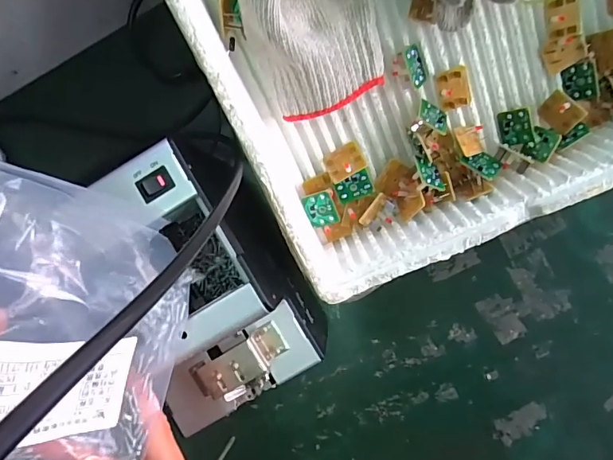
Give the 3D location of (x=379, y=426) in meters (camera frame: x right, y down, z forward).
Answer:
(0.066, 0.177, 0.401)

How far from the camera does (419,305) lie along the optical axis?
1.307 ft

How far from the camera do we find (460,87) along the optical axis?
1.113 ft

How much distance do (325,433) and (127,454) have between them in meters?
0.210

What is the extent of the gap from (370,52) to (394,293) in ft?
0.675

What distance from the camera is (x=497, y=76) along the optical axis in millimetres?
342

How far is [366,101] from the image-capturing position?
0.342 metres

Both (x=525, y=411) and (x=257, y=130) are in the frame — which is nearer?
(x=257, y=130)

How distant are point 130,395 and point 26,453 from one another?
52 millimetres

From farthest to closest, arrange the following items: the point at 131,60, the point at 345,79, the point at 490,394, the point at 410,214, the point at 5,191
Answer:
the point at 131,60, the point at 490,394, the point at 410,214, the point at 345,79, the point at 5,191

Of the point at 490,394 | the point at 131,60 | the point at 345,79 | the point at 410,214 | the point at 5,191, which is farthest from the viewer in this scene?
the point at 131,60

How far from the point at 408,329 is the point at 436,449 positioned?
0.111m

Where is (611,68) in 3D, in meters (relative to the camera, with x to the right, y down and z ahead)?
(0.230, -0.122, 0.335)

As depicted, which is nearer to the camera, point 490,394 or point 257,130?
point 257,130

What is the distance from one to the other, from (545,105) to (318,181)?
0.189 metres

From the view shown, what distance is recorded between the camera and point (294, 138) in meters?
0.351

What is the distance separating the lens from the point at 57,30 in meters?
0.385

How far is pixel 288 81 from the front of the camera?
1.009 feet

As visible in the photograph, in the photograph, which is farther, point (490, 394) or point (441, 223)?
point (490, 394)

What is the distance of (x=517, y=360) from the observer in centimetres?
39.0

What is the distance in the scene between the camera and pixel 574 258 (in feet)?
1.267

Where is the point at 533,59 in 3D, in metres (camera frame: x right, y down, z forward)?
(0.173, -0.130, 0.338)

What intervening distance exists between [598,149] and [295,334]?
26.5cm
